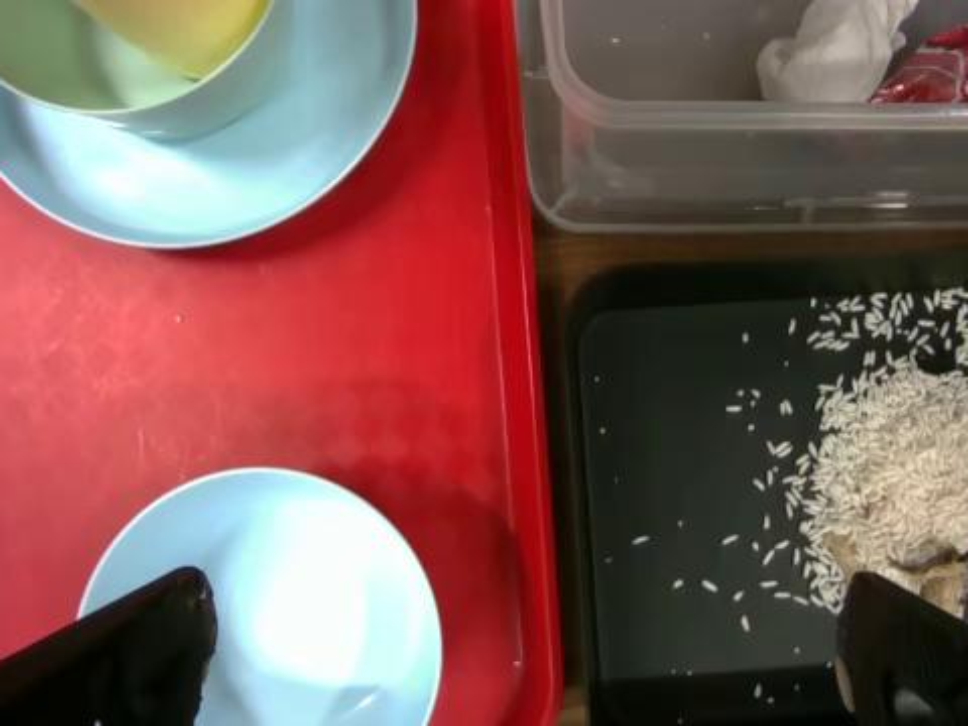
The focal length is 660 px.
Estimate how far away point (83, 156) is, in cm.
26.5
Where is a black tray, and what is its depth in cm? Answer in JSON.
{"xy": [696, 464], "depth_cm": 26.1}
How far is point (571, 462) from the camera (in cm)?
26.0
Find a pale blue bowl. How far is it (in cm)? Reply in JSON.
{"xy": [89, 81], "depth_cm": 25.0}
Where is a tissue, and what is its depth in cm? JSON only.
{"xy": [831, 47], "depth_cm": 23.3}
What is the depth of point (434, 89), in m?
0.275
